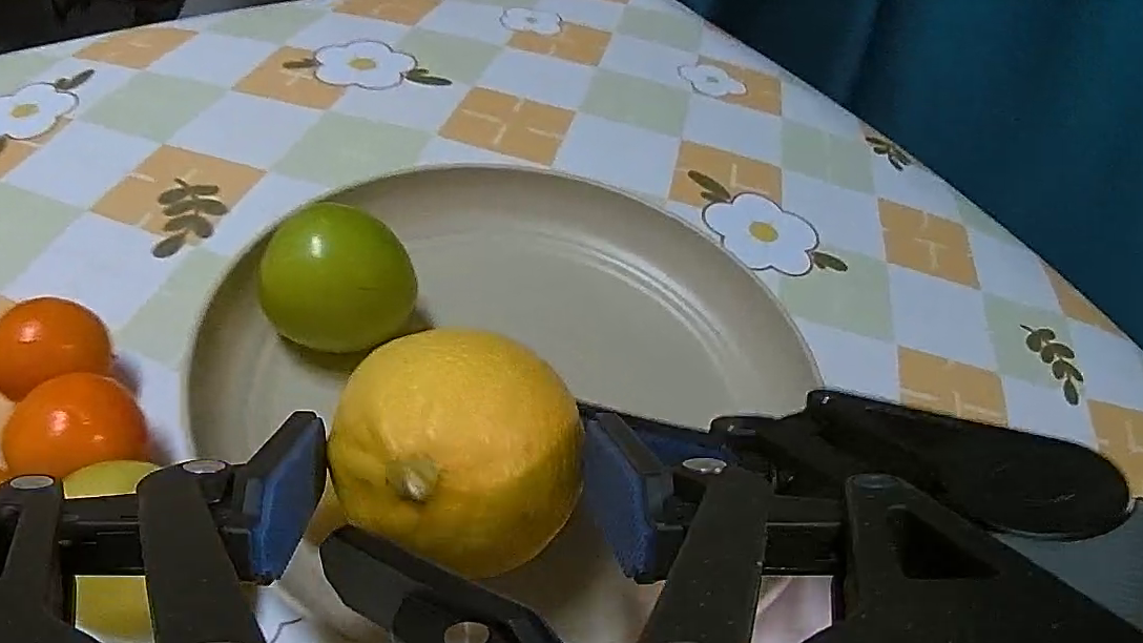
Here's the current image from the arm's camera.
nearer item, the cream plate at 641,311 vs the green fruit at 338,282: green fruit
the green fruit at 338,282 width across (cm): 4.9
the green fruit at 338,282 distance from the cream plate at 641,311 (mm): 113
